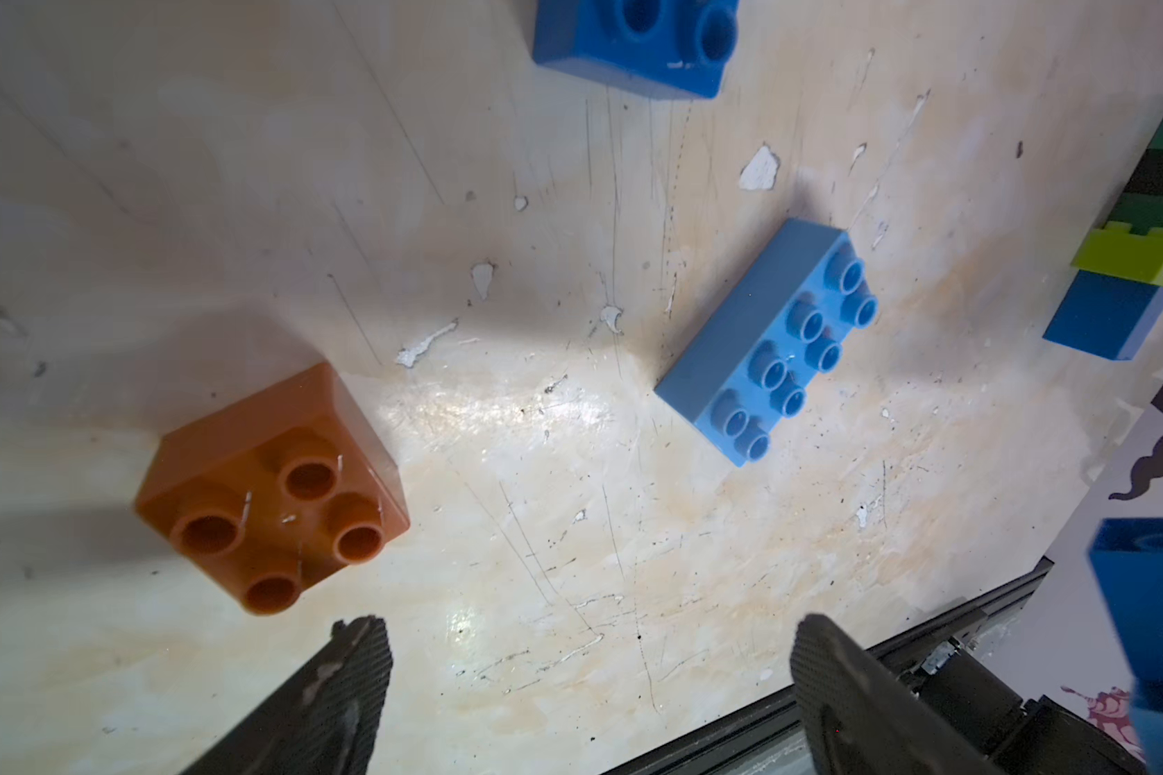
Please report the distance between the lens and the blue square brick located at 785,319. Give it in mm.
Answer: It's about 127 mm away.
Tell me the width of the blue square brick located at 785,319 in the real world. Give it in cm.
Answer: 3.7 cm or so.
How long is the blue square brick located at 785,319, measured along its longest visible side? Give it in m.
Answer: Somewhere around 0.062 m.
